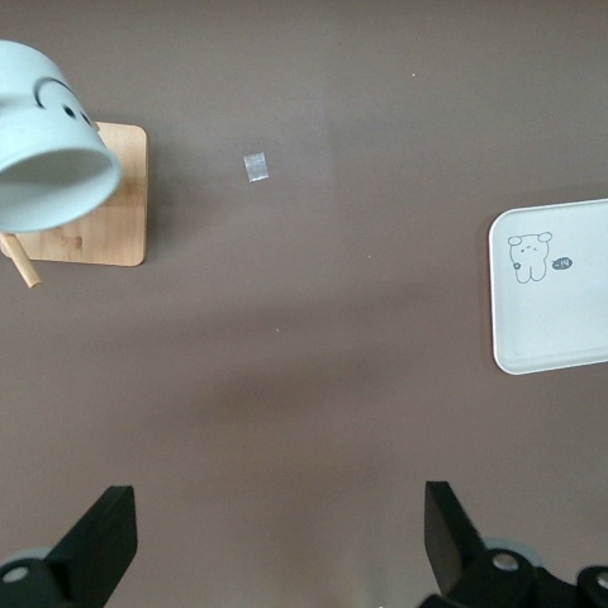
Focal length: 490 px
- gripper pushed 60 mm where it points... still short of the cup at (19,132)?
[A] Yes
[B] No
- A
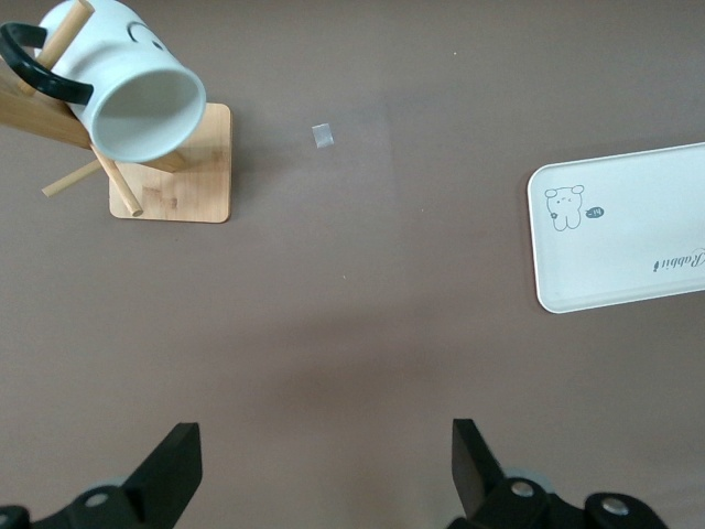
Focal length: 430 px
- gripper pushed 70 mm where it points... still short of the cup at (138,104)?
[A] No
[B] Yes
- B
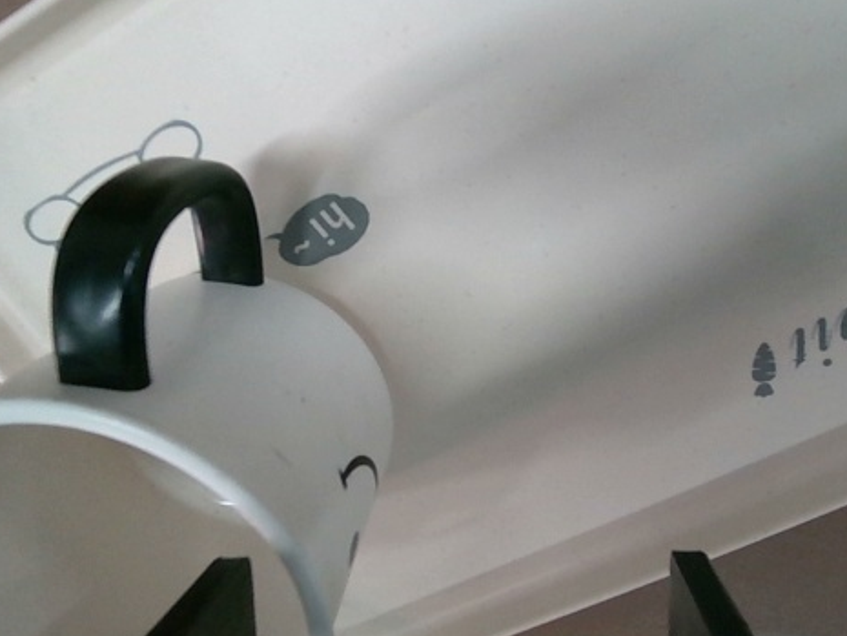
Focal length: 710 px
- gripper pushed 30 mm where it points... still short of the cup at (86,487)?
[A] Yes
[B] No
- B
